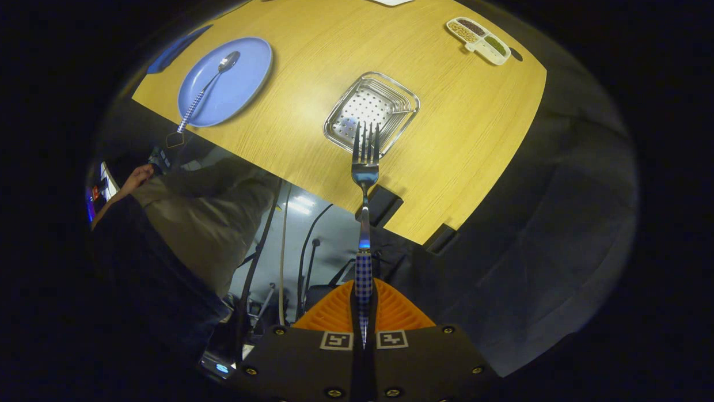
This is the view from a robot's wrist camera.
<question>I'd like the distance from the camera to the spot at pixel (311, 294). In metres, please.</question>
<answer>approximately 0.901 metres</answer>
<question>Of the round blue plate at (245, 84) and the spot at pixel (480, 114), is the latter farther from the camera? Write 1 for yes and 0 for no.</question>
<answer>1</answer>
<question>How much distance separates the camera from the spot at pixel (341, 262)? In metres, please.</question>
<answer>approximately 1.503 metres</answer>
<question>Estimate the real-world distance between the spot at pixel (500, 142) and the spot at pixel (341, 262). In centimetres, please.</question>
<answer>approximately 147.7 centimetres</answer>
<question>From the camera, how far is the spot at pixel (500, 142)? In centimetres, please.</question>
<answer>approximately 29.5 centimetres</answer>
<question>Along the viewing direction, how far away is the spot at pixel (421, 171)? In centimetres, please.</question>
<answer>approximately 31.9 centimetres</answer>
